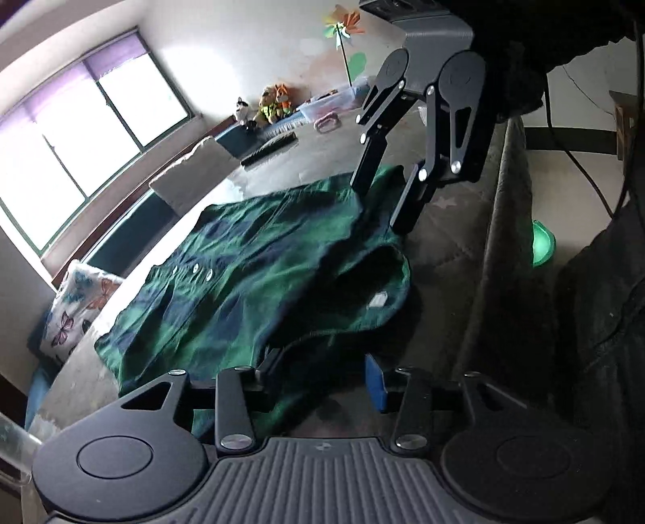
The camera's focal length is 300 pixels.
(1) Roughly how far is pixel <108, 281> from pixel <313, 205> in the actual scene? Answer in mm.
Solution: Roughly 1585 mm
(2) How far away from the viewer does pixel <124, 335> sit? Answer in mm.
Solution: Roughly 366 mm
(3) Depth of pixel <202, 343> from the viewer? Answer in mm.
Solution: Roughly 239 mm
